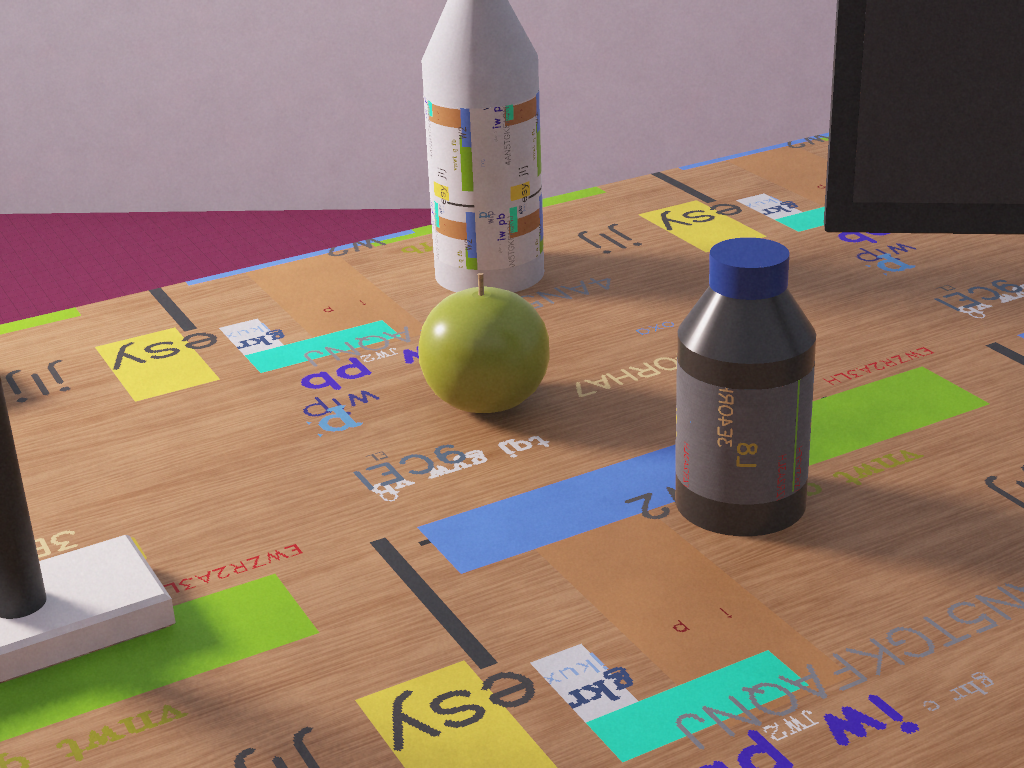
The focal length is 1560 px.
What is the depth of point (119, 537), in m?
0.610
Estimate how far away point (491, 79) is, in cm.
78.4
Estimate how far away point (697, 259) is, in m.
0.871
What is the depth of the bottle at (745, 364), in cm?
61.8
